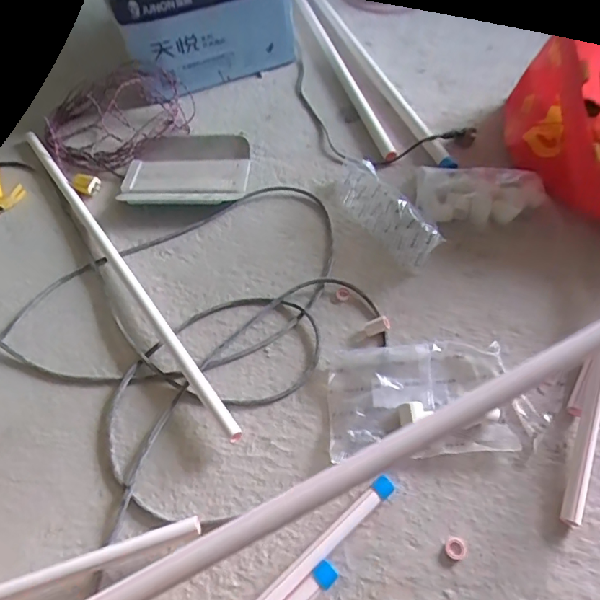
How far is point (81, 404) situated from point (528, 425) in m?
0.598

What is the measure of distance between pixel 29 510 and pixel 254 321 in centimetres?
37.5

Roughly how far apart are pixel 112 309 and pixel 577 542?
0.688 meters

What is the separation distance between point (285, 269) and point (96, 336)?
0.312 meters

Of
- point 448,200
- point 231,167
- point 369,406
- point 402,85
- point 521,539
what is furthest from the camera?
point 402,85

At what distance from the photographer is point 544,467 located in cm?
56.9

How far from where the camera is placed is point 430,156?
0.900m

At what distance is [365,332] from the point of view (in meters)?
0.682

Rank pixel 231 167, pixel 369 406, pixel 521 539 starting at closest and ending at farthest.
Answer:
pixel 521 539
pixel 369 406
pixel 231 167

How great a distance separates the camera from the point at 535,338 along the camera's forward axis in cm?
68.6

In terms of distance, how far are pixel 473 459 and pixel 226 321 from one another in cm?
39.2

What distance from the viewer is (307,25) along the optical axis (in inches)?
43.63

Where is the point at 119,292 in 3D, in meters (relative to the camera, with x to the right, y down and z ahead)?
(-0.287, -0.012, 0.742)

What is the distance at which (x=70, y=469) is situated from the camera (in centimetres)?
60.7

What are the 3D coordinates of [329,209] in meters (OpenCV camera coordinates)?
(0.052, -0.161, 0.833)

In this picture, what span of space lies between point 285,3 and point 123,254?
2.257ft

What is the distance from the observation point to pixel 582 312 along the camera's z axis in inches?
29.17

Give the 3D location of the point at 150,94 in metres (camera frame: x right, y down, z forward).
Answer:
(-0.327, -0.448, 1.020)

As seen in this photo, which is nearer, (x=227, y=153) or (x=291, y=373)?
(x=291, y=373)

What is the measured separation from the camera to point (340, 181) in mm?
856

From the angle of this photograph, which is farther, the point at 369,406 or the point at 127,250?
the point at 127,250

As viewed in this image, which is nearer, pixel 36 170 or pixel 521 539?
pixel 521 539

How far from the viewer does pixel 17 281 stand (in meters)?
0.798
